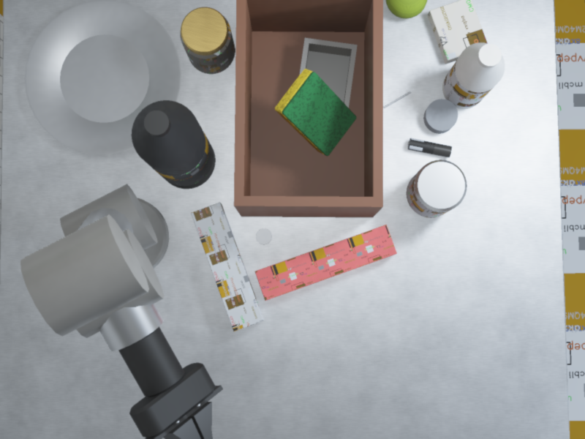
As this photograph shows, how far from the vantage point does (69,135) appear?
4.660ft

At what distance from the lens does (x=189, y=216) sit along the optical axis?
1.422 m

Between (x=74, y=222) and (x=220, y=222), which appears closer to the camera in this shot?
(x=74, y=222)

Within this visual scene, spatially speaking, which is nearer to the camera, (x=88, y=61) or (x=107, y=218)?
(x=107, y=218)

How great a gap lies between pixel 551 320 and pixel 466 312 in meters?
0.129

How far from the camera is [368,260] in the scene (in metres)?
1.377

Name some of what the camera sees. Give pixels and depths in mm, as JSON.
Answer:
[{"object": "box", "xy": [455, 28], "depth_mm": 1417}, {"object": "bottle", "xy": [474, 74], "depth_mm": 1278}]

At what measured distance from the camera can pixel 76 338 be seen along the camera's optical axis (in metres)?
1.408

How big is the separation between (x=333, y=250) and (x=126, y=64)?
16.93 inches

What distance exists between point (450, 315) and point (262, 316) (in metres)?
0.285

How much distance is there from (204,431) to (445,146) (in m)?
0.582

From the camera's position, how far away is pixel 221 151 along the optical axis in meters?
1.430

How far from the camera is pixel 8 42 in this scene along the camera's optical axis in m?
1.446

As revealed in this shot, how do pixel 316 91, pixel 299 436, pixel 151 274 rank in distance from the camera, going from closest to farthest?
pixel 151 274 < pixel 316 91 < pixel 299 436

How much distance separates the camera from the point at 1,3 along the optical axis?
7.427ft

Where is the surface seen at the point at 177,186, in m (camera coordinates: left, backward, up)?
(0.172, -1.401, 0.050)

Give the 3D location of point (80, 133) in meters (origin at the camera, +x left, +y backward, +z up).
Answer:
(0.322, -1.422, 0.131)

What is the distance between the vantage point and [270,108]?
1.432m
